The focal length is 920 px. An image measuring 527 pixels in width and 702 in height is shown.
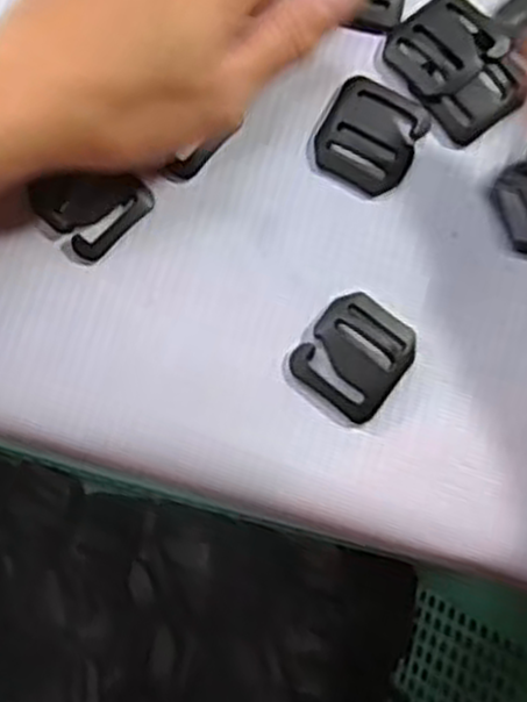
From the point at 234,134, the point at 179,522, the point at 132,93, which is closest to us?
the point at 132,93

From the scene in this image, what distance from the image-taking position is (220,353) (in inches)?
11.36

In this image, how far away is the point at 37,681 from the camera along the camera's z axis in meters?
0.415

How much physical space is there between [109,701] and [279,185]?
0.827 feet

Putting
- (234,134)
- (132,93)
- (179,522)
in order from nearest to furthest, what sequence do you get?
(132,93) < (234,134) < (179,522)

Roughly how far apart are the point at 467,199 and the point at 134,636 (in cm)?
24.7

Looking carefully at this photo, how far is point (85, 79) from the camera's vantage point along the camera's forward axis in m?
0.248

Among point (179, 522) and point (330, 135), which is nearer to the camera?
point (330, 135)

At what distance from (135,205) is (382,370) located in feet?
0.305

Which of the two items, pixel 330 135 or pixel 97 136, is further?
pixel 330 135

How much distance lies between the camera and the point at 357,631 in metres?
0.445

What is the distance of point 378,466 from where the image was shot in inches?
11.54

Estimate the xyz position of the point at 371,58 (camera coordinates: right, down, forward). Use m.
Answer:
(0.036, -0.098, 0.310)

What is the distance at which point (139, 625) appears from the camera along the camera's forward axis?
42.6 centimetres

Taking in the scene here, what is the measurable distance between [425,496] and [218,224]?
10.5 cm

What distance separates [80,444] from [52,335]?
35mm

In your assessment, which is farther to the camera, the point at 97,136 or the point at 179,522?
the point at 179,522

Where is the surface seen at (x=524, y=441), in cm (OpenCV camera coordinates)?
(7.9, 2.7, 30.0)

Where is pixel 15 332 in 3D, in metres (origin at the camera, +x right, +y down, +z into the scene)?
(-0.077, -0.006, 0.281)

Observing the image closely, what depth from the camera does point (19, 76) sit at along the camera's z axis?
0.245m

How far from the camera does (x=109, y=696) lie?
41.9cm

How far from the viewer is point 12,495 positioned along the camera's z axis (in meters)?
0.421

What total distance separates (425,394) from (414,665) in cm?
19.7
